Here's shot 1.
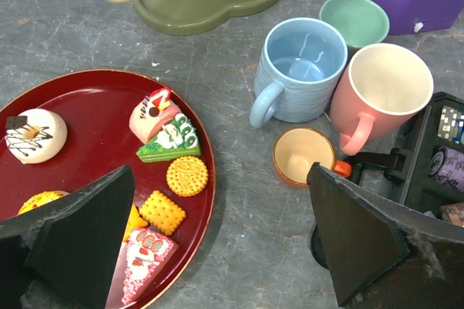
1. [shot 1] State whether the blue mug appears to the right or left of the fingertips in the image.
Right
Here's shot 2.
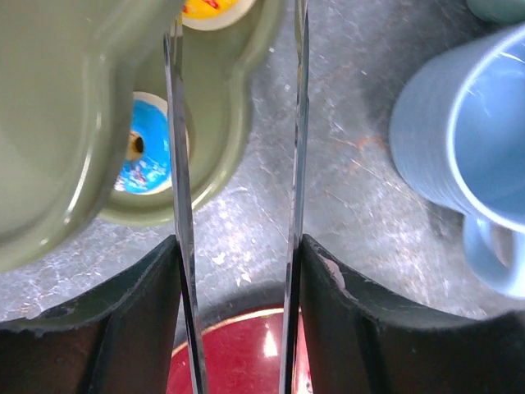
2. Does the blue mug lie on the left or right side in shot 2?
Right
